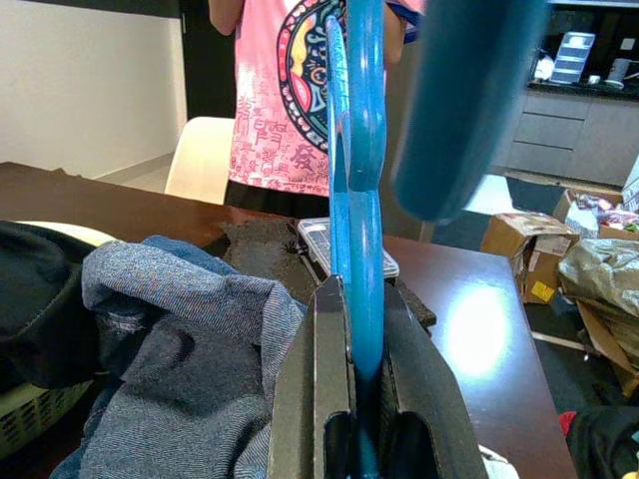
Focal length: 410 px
The camera is separated from the spot at pixel x=362, y=223 by 78 mm.
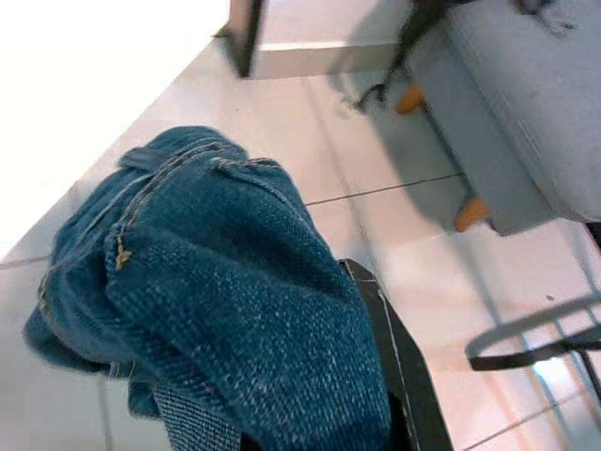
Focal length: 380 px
The camera is separated from the spot at pixel x=390, y=109 by 1017 mm.
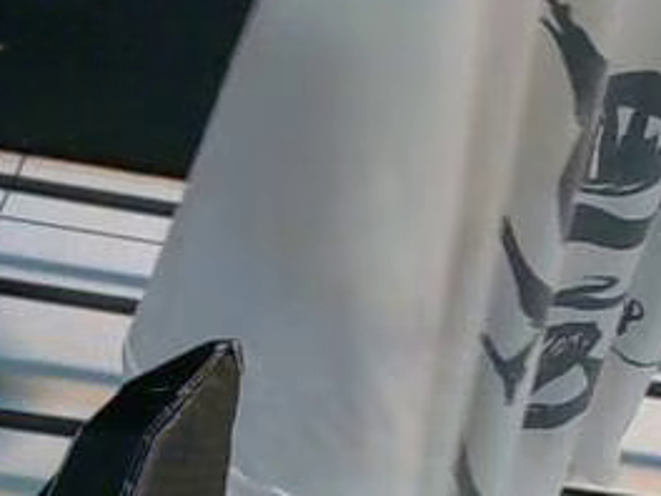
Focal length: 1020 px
The camera is separated from the spot at pixel x=371, y=196 by 280 mm.
